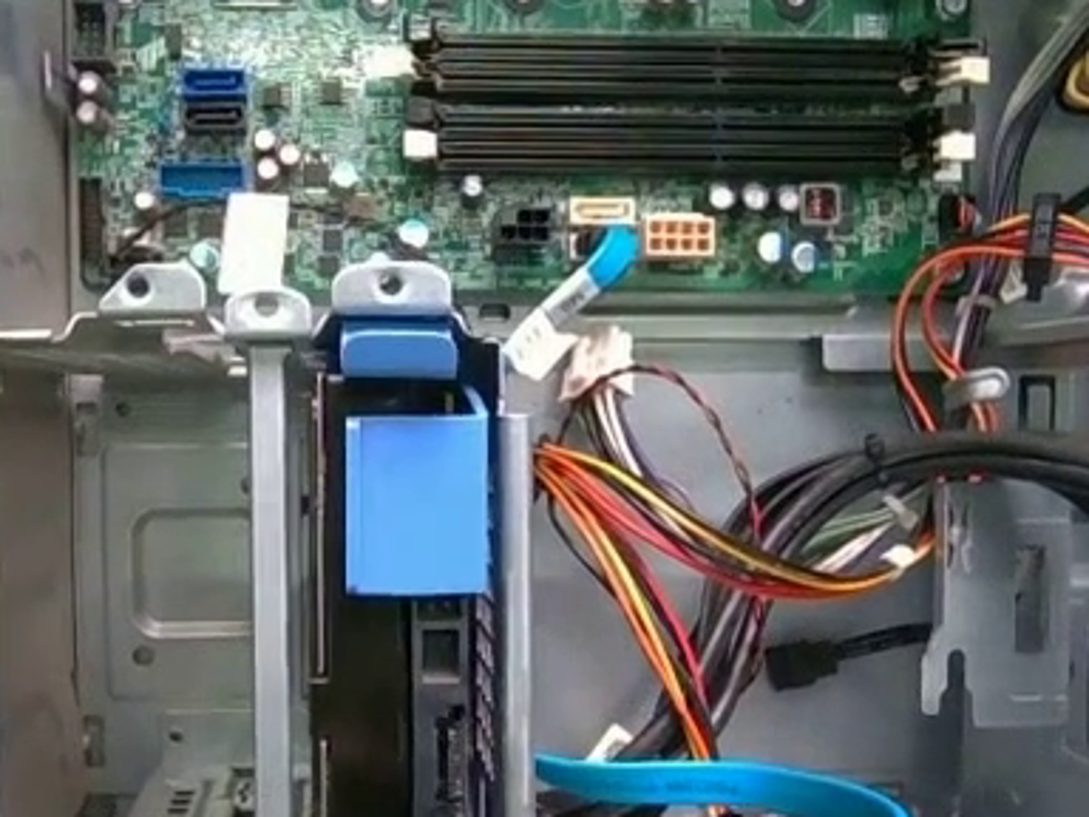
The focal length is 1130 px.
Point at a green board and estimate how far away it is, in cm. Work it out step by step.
Pixel: (324, 58)
Edges: (106, 28), (968, 28)
Size in pixels = 968 - 106 = 862 px
True size ~ 23.5 cm
Depth = focal length * true size / size in pixels = 1130 * 23.5 / 862 = 30.8 cm
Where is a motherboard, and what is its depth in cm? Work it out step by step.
Pixel: (469, 7)
Edges: (75, 28), (971, 28)
Size in pixels = 971 - 75 = 896 px
True size ~ 24.3 cm
Depth = focal length * true size / size in pixels = 1130 * 24.3 / 896 = 30.6 cm
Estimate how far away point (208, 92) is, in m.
0.292
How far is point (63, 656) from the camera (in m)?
0.294
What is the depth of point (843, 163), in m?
0.301
